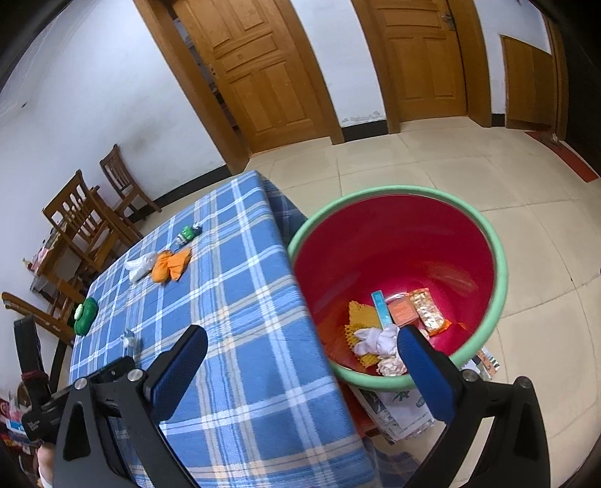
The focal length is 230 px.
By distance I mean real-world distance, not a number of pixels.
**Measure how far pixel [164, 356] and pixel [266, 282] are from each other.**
6 inches

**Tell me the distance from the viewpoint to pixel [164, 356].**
3 inches

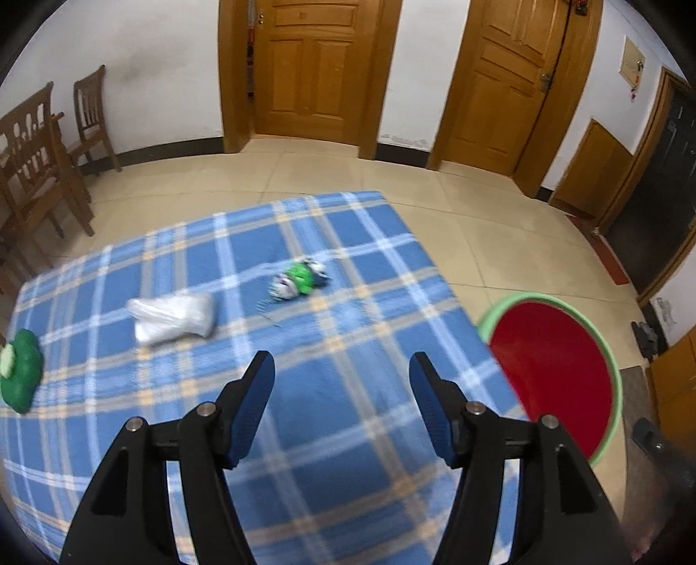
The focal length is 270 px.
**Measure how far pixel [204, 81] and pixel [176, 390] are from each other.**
69 inches

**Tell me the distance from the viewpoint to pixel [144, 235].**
9 inches

